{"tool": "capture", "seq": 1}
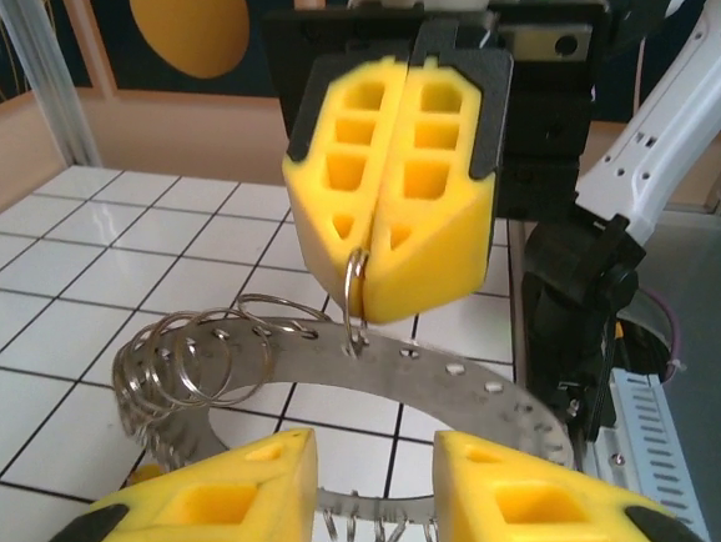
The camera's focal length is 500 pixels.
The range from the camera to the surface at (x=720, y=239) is 63.4 centimeters.
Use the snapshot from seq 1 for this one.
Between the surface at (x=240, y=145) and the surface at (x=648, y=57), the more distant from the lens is the surface at (x=240, y=145).
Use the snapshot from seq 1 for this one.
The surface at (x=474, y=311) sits 52.9 centimeters from the camera.
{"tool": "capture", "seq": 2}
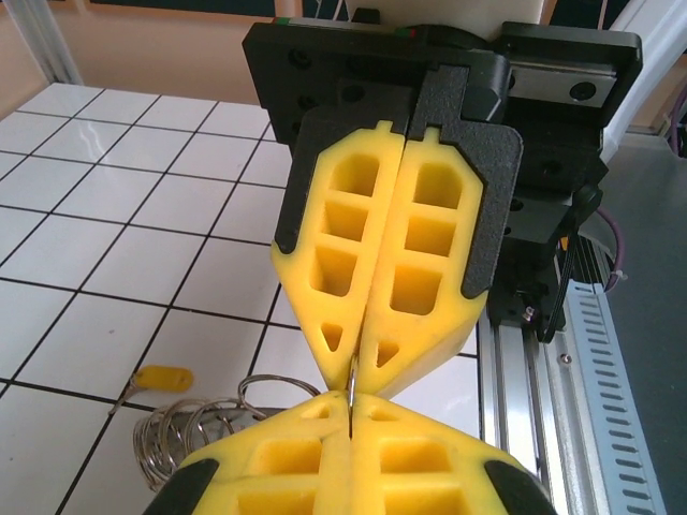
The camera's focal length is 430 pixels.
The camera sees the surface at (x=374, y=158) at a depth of 10.2 centimeters.
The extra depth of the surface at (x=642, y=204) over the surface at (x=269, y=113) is 39.9 centimeters.
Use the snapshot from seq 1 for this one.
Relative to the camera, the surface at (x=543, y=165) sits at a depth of 16.0 centimeters.
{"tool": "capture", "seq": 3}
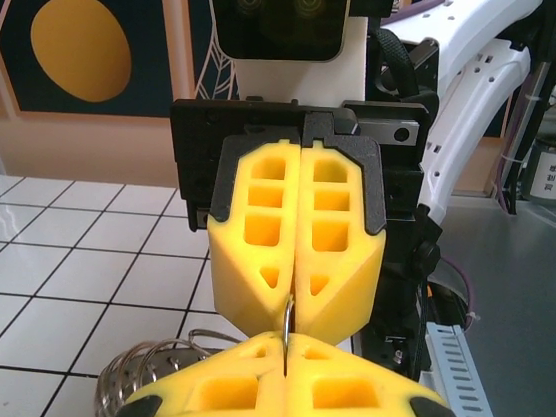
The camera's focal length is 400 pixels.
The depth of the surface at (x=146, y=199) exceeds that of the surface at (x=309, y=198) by 58.3 centimeters.
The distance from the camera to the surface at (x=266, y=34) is 13.1 centimeters.
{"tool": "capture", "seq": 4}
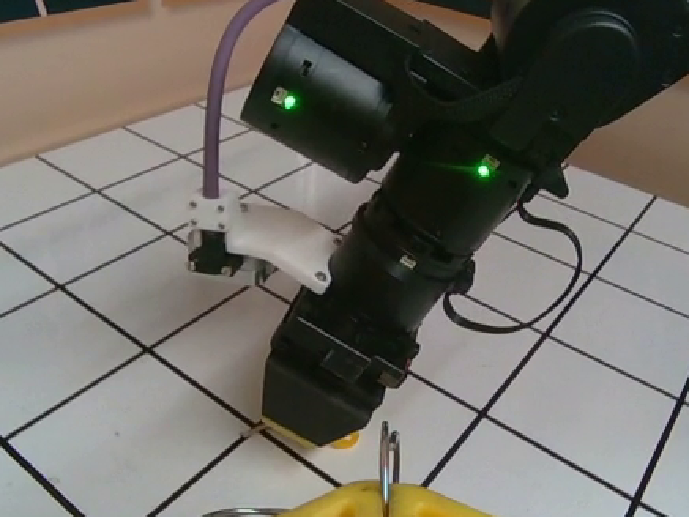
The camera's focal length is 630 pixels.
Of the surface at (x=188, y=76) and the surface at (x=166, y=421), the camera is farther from the surface at (x=188, y=76).
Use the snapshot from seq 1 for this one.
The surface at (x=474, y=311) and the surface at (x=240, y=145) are 48.2 centimeters apart.
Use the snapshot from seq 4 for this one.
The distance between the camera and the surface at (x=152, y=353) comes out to 41.5 centimeters.
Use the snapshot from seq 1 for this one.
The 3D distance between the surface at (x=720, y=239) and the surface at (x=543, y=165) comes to 62.8 centimeters.
